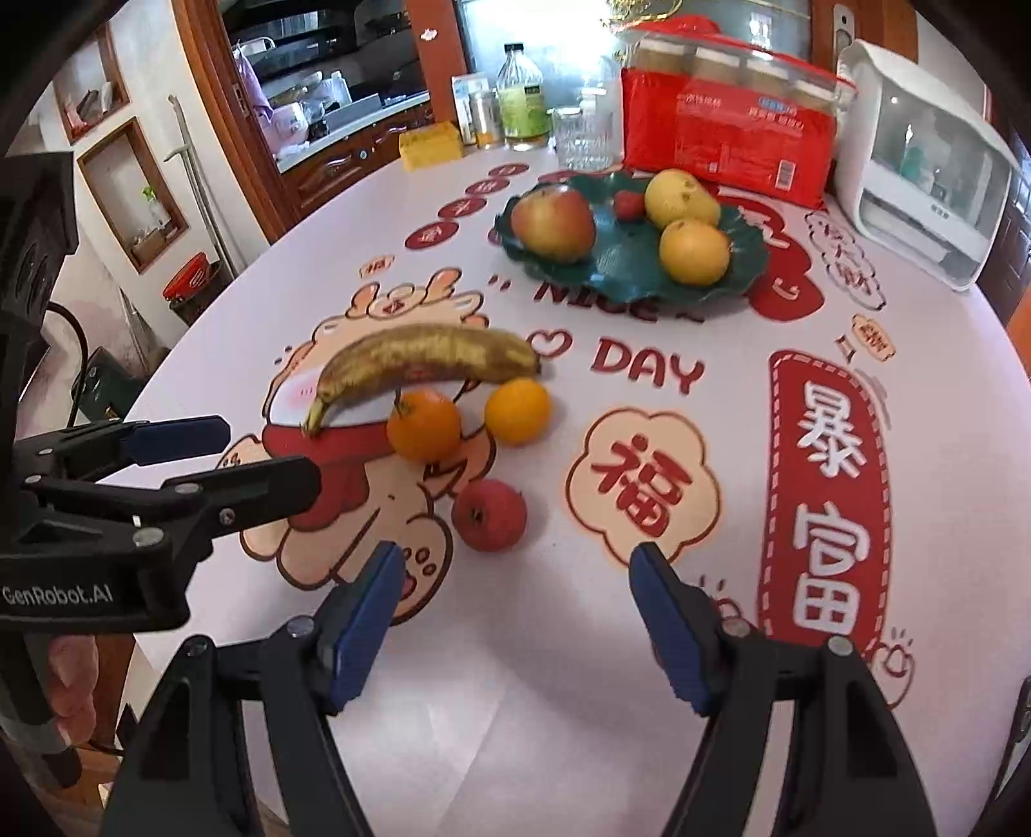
### Is the red fruit at x=488, y=512 wider than what fits between fingers that open to 1 centimeter? Answer yes or no.
yes

### In the frame, is the red fruit at x=488, y=512 to the right or to the left of the yellow pear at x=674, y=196?
left

### In this wrist-camera image, is the dark green scalloped plate at x=624, y=272 farther from the camera than the red fruit at x=488, y=512 or closer to it?
farther

### In the camera's frame, what displacement brings the dark green scalloped plate at x=624, y=272 to where the yellow pear at x=674, y=196 is? Give left/right, up/down and forward/back. Use cm.
4.4 to the right; 6.7 up; 2.3 back

### Vertically in the frame, which direction is the red fruit at x=488, y=512 from the yellow pear: down or up?
down

